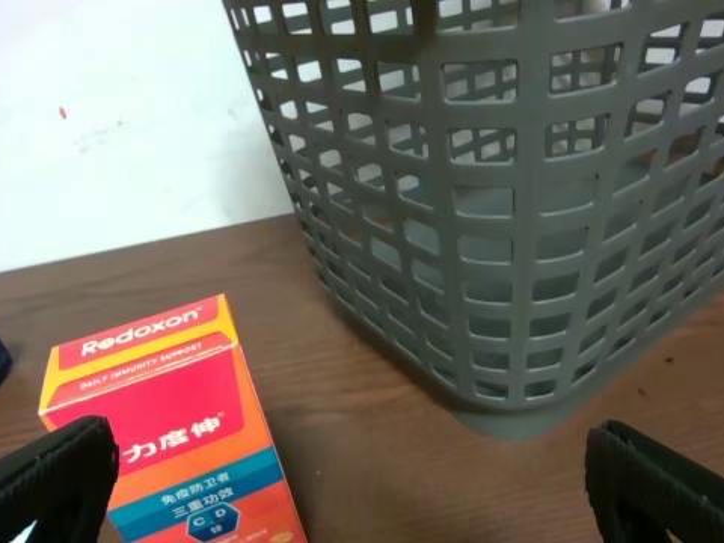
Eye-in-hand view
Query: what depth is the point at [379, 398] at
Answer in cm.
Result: 33.5 centimeters.
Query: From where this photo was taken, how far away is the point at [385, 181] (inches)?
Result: 9.2 inches.
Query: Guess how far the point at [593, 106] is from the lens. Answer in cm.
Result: 15.5 centimeters.
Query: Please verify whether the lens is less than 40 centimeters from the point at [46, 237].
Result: Nope.
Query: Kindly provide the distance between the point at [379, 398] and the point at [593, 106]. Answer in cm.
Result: 23.6 centimeters.
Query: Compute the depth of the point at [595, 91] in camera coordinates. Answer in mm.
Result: 153 millimeters.
